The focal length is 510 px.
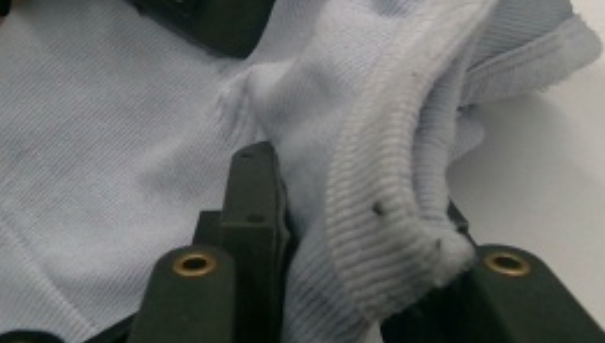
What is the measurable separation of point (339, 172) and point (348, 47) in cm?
2.2

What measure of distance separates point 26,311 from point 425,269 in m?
0.08

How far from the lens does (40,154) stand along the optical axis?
0.11 m

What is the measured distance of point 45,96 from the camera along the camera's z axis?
0.11m

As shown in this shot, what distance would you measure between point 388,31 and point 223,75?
3.6 centimetres

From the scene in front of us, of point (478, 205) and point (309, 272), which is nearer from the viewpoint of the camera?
point (309, 272)

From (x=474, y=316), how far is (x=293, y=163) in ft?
0.12

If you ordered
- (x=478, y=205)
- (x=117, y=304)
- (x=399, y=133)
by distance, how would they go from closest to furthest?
(x=399, y=133)
(x=117, y=304)
(x=478, y=205)

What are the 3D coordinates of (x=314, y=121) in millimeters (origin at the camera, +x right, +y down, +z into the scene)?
(2, -8, 85)

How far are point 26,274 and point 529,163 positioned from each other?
0.18 metres

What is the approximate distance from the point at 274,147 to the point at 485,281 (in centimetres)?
4.2

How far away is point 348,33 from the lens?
8.4cm

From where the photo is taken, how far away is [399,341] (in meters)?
0.08

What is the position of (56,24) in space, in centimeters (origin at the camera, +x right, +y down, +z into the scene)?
(-5.6, -3.3, 11.0)

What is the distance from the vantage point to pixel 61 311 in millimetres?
96

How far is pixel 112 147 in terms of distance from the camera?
108 mm

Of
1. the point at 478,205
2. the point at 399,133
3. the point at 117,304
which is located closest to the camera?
the point at 399,133

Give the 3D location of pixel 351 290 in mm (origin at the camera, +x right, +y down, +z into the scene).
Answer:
(7, 17, 74)

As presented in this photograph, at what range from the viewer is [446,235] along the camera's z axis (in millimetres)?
72

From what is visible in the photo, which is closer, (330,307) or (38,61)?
(330,307)

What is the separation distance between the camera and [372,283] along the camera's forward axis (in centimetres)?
7.4

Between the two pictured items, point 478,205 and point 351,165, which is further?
point 478,205

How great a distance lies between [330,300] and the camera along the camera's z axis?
77mm
